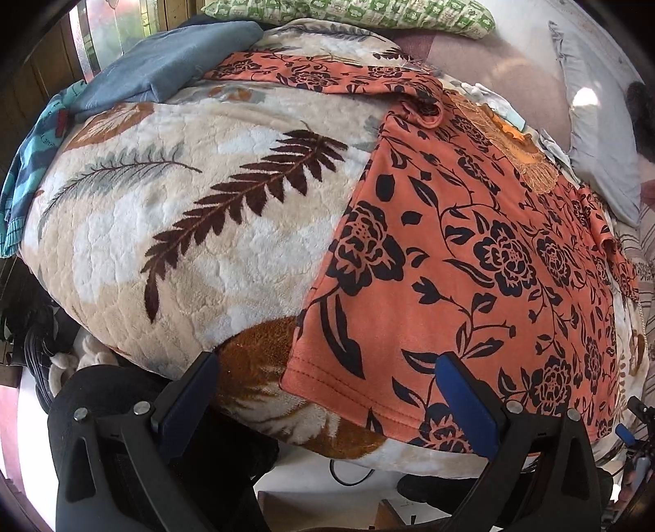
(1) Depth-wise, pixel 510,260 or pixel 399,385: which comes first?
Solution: pixel 399,385
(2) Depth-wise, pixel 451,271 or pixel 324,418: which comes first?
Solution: pixel 324,418
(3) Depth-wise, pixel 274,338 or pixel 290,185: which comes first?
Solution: pixel 274,338
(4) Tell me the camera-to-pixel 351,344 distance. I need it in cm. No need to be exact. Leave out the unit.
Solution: 14
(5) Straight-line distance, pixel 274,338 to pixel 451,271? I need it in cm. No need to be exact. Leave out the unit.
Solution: 14
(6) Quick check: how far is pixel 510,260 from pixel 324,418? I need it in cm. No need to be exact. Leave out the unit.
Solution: 20
